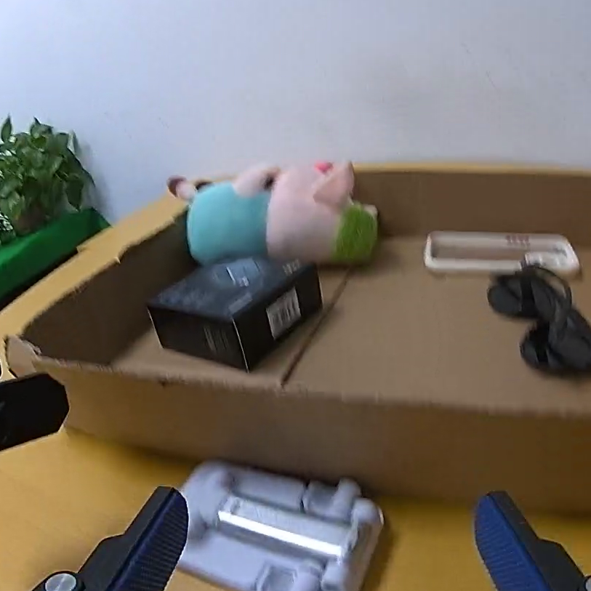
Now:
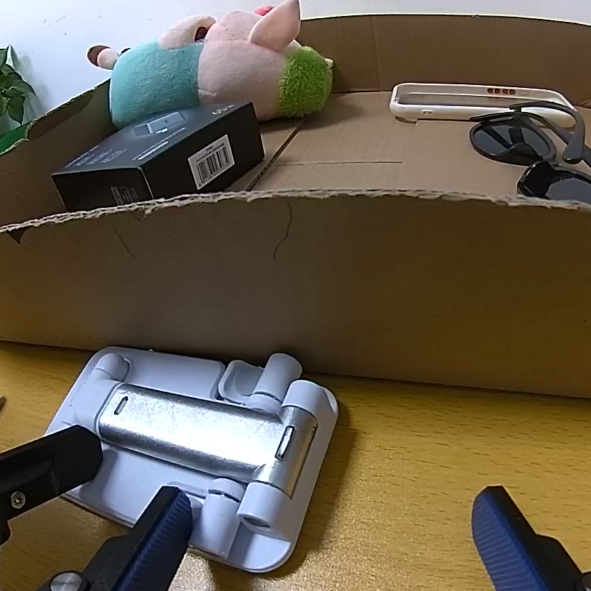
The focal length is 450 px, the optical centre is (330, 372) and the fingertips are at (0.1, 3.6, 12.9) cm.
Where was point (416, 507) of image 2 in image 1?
[442, 583]
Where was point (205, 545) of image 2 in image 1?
out of view
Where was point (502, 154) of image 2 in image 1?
[514, 313]
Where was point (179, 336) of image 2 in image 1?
[269, 458]
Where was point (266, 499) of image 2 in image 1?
[339, 574]
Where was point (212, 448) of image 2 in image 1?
[302, 541]
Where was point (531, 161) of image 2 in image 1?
[535, 321]
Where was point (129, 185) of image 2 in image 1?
[221, 330]
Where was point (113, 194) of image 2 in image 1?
[205, 334]
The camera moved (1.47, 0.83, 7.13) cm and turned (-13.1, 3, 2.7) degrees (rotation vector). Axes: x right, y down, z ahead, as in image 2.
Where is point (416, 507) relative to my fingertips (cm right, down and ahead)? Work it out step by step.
Same point in image 1: (442, 583)
Lens distortion: too large to triangulate
Estimated depth ≈ 12.4 cm
Right of the camera ≈ 2.5 cm
Down from the camera ≈ 3.9 cm
From the fingertips = (right, down, depth) − fingertips = (2.5, 3.9, 12.4) − (0.1, 3.6, 12.9) = (2.4, 0.3, -0.5) cm
Between the fingers? maybe
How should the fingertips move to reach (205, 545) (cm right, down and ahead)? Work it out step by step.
Same point in image 1: out of view, so can't triangulate
Estimated depth ≈ 11.0 cm
Right of the camera ≈ -3.3 cm
Down from the camera ≈ 4.6 cm
From the fingertips = (right, down, depth) − fingertips = (-3.3, 4.6, 11.0) − (0.1, 3.6, 12.9) = (-3.4, 1.0, -1.9) cm
Between the fingers? maybe
